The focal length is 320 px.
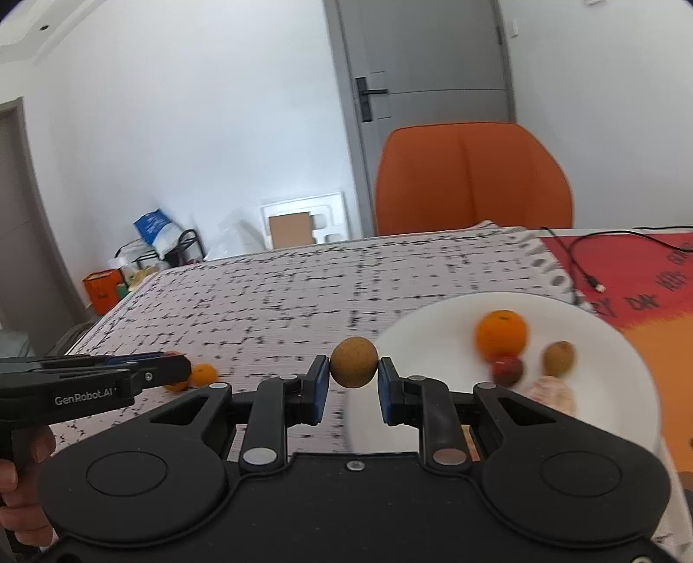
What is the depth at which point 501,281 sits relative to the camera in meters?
0.333

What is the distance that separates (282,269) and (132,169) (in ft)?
6.380

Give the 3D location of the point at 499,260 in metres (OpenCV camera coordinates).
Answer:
(0.175, -0.031, 0.367)

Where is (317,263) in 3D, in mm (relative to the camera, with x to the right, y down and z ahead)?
(-54, -32, 450)

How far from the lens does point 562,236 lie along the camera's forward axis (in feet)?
1.383

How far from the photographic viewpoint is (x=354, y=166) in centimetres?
157.6

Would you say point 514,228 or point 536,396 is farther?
point 514,228

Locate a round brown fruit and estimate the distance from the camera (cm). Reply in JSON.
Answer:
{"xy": [354, 362], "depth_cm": 12.7}

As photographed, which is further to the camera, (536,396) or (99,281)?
(99,281)

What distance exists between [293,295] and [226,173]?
1.567 meters

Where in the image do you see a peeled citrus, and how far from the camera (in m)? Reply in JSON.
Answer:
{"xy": [552, 394], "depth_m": 0.172}

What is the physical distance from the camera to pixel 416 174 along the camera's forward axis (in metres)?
0.655

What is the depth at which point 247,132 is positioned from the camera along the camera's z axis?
152.7 centimetres

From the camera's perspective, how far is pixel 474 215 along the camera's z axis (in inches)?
28.02

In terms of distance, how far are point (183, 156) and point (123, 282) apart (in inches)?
39.02

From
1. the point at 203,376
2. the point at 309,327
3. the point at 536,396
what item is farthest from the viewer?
the point at 309,327

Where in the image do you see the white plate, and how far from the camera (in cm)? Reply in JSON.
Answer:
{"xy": [615, 347], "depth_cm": 17.4}

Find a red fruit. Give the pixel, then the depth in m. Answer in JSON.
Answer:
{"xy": [508, 370], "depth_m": 0.198}

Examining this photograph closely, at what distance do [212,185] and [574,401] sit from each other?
1.920m

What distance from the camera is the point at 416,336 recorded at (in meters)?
0.240

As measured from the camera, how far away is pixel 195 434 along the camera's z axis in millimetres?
60
